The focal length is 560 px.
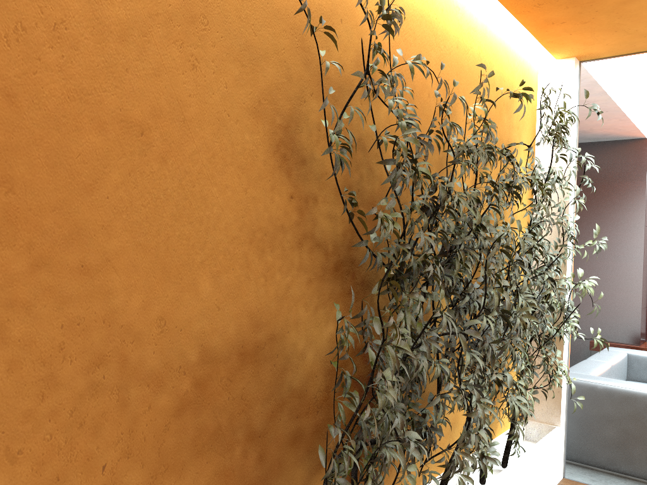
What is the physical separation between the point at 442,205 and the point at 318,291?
24.3 inches

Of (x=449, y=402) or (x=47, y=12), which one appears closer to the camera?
(x=47, y=12)

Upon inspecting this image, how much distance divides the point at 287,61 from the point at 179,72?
0.48m

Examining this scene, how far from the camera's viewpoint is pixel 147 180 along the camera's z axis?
152 cm

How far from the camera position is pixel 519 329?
91.5 inches

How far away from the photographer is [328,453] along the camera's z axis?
7.23 ft

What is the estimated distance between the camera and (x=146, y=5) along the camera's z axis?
1.50 m

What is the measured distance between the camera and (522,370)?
10.2ft

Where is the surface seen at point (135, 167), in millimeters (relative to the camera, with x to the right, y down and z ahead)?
(-498, -198, 1485)

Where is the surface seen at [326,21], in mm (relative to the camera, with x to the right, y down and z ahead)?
(13, -832, 2112)

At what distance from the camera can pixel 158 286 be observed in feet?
5.10

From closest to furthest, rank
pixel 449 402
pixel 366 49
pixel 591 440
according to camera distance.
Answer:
pixel 366 49, pixel 449 402, pixel 591 440

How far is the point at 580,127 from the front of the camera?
240 inches

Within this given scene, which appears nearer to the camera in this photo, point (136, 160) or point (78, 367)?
point (78, 367)

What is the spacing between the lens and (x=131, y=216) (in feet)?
4.86

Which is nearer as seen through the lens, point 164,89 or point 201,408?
point 164,89

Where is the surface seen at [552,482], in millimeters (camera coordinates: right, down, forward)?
(1554, 1627, 3802)

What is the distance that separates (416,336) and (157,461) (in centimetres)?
110

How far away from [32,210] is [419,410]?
172 centimetres

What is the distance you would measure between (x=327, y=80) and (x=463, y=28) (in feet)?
4.33

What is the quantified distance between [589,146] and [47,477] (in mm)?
6960

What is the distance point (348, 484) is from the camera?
1.50 meters

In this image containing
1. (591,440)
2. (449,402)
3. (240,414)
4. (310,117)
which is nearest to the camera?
(240,414)
